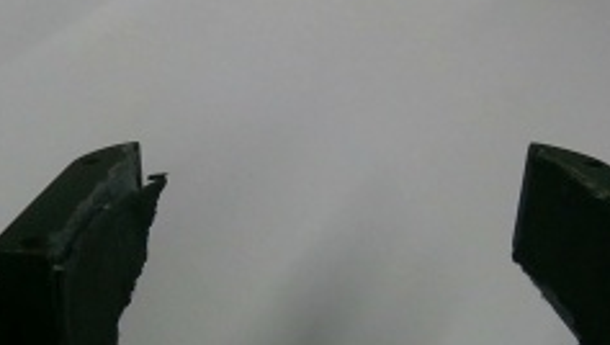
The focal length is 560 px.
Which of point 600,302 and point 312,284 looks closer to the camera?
point 600,302

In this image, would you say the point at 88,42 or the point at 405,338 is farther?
the point at 88,42

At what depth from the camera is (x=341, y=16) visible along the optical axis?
25.6 cm

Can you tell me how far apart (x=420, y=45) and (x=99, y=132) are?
14.5cm

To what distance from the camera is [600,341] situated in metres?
0.09

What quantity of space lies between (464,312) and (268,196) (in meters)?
0.07

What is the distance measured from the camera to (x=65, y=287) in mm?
67

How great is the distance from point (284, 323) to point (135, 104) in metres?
0.10

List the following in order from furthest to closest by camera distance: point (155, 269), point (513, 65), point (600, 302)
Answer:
point (513, 65) > point (155, 269) > point (600, 302)

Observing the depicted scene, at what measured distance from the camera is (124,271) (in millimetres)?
87

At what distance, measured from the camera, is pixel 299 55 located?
0.24 m

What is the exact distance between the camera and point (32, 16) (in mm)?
227

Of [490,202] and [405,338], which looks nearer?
[405,338]

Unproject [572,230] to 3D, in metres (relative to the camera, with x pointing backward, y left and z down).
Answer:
(-0.090, -0.042, 0.009)

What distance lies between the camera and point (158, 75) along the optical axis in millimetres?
220

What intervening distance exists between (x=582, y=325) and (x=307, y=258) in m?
0.10

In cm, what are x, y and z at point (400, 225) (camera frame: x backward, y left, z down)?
(-19.8, -3.3, 1.8)

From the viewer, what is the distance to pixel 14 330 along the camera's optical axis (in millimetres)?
68

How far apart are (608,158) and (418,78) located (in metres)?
0.08

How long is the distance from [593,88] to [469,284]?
12.4 centimetres

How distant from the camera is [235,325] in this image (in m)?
0.17

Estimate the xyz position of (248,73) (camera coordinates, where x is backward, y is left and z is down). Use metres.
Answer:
(-0.228, 0.023, -0.041)

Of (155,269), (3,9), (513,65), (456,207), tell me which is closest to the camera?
(155,269)
